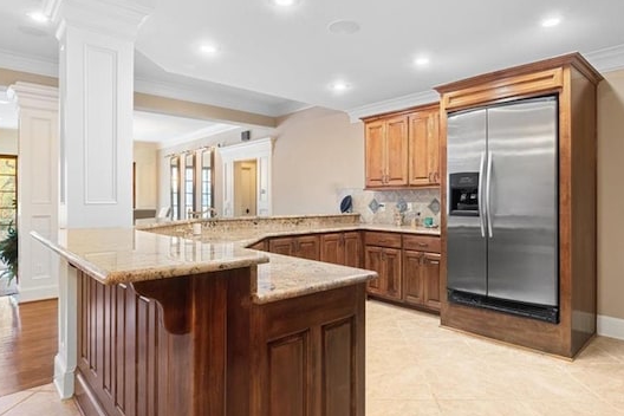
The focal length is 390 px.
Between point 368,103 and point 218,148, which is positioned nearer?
point 368,103

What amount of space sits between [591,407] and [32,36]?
5.43 meters

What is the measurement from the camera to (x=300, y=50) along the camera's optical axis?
357 cm

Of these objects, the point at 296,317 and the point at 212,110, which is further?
the point at 212,110

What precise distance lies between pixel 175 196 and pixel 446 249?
7.57 meters

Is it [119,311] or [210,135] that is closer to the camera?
[119,311]

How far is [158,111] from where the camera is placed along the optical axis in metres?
5.53

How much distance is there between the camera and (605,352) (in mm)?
3116

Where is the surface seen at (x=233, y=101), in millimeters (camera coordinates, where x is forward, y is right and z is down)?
(6313, -1265, -1733)

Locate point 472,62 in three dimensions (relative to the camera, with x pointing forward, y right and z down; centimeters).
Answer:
(380, 160, -145)

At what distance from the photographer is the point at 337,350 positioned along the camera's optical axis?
1518 mm

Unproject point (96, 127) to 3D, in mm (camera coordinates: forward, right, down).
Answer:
(2663, -1450, -546)

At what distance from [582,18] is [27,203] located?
6.02 meters

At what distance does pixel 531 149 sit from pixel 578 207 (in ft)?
2.02

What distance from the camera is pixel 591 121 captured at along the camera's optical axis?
11.1 ft

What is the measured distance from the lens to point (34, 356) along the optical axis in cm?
323

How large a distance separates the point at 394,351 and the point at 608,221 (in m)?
2.31

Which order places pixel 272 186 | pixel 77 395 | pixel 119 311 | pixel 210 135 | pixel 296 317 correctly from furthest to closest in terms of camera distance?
1. pixel 210 135
2. pixel 272 186
3. pixel 77 395
4. pixel 119 311
5. pixel 296 317

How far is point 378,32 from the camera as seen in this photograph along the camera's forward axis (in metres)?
3.16

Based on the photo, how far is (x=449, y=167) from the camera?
3.63 metres

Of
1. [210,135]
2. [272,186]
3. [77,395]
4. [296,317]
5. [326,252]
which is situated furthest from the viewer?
[210,135]

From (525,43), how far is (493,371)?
2.72 m

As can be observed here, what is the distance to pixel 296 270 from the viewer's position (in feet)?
5.53
